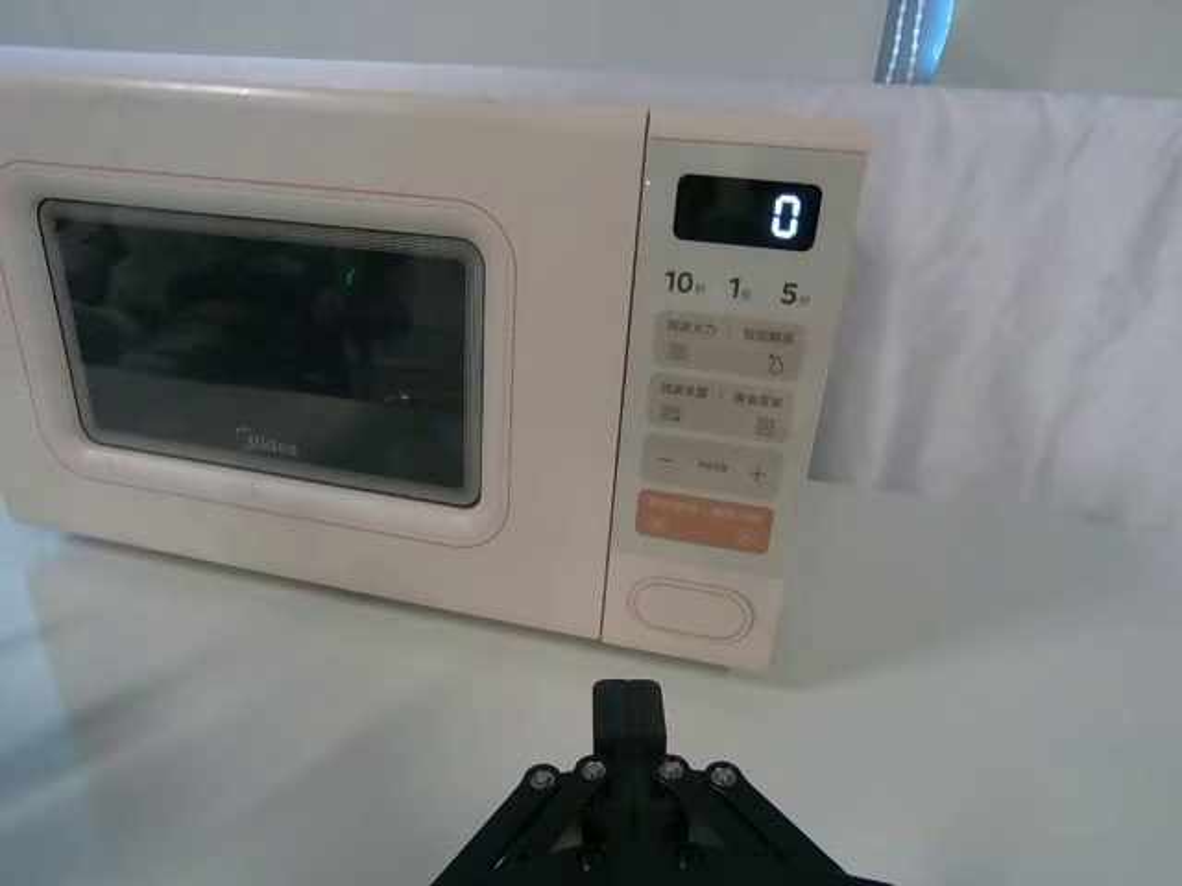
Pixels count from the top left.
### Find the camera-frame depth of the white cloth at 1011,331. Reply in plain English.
Roughly 59.0 centimetres.

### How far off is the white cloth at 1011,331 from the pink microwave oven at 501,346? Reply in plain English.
Just about 47.6 centimetres.

